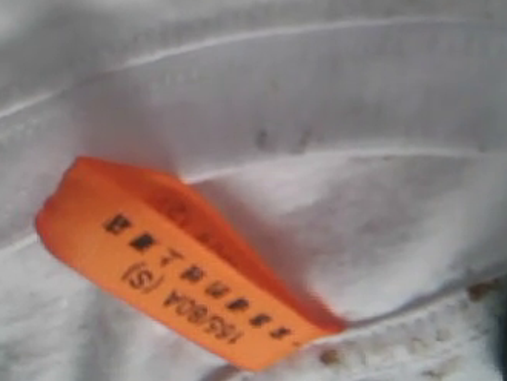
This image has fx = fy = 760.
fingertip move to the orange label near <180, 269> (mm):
left: 3; up: 16; back: 12
